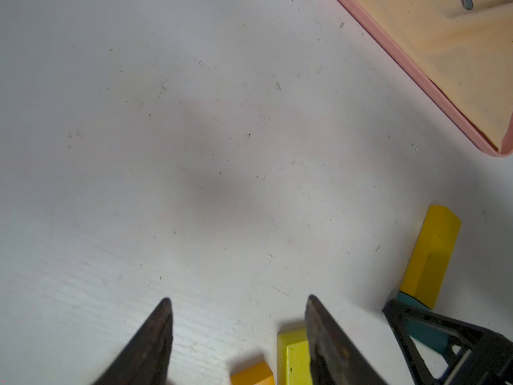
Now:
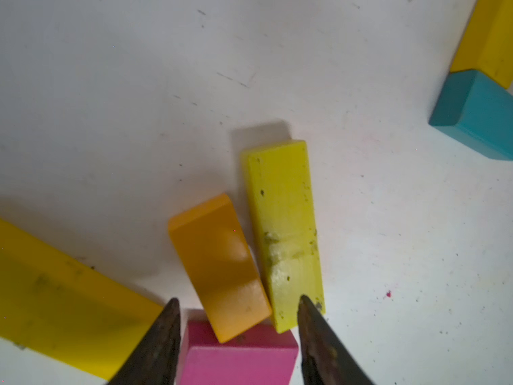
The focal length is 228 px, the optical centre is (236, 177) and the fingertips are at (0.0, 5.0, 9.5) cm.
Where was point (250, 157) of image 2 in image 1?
[288, 346]
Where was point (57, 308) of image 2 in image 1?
out of view
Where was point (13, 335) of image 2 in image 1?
out of view
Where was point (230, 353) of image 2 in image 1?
out of view
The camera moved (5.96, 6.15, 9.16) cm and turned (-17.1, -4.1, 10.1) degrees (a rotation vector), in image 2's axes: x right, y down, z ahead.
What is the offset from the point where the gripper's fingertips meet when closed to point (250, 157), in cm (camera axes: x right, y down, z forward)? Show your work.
Match in image 1: (288, 346)
Lens distortion: small, but non-square pixels can throw off triangulation
Depth ≈ 9.7 cm
Right of the camera = (x - centre x) * depth / focal length = (250 - 236) * 9.7 / 228 = 0.6 cm
Down from the camera = (y - centre y) * depth / focal length = (157 - 177) * 9.7 / 228 = -0.9 cm
Offset = (right, down, depth) - fingertips = (0.6, -0.9, 9.7) - (0.0, 5.0, 9.5) = (0.6, -5.9, 0.2) cm
If I closed now, would that point be between the fingertips? no
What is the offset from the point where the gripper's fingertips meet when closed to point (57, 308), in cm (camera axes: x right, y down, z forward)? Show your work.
Match in image 1: out of view, so can't triangulate
Depth ≈ 8.9 cm
Right of the camera ≈ -7.0 cm
Down from the camera ≈ 4.8 cm
Offset = (right, down, depth) - fingertips = (-7.0, 4.8, 8.9) - (0.0, 5.0, 9.5) = (-7.0, -0.2, -0.6) cm
If I closed now, would that point be between the fingertips? no
